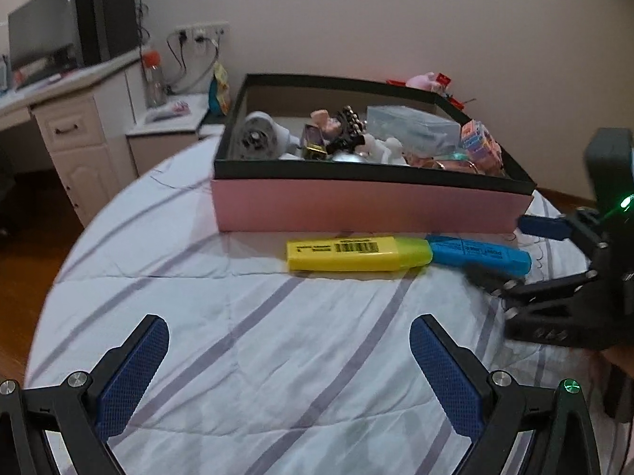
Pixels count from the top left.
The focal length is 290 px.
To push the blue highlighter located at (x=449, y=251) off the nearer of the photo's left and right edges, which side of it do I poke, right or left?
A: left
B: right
A

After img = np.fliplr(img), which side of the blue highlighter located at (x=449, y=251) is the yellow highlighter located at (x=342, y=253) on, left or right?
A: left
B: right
B

